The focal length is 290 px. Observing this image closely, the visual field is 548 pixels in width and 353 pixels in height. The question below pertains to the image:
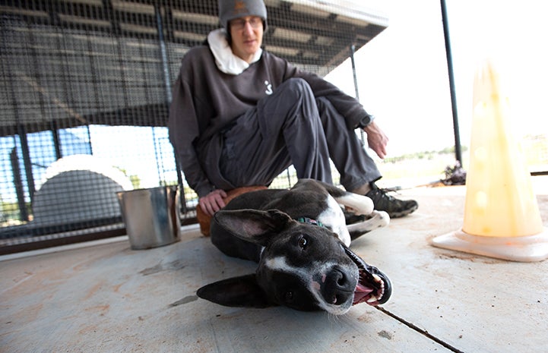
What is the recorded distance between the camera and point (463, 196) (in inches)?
109

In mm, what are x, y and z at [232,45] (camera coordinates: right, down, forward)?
(-353, -1131, 2510)

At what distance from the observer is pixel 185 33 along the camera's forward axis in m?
3.80

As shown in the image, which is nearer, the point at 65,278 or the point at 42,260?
the point at 65,278

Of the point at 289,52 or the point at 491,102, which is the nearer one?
the point at 491,102

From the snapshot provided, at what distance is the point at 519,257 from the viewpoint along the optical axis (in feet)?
3.72

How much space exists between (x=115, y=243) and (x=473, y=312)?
3098 mm

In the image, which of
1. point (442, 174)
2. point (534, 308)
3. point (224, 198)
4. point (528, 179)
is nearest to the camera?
point (534, 308)

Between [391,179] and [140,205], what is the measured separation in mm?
3867

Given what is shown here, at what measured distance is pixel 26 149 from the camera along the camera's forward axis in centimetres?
326

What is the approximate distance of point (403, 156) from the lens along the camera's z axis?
447cm

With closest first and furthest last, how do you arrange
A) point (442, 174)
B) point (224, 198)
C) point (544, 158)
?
point (224, 198)
point (544, 158)
point (442, 174)

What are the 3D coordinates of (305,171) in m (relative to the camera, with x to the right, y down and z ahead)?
(0.23, -0.04, 2.06)

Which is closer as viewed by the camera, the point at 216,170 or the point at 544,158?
the point at 216,170

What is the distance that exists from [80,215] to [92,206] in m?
0.15

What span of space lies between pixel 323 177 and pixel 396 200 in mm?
630

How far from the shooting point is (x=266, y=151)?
7.36 ft

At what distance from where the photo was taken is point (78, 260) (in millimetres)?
2305

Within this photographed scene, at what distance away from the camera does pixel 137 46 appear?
351 cm

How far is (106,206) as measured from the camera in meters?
3.47

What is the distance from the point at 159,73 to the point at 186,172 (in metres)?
1.93

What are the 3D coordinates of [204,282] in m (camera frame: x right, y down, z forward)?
(-0.33, 0.50, 1.38)

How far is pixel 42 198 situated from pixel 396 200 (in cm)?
363
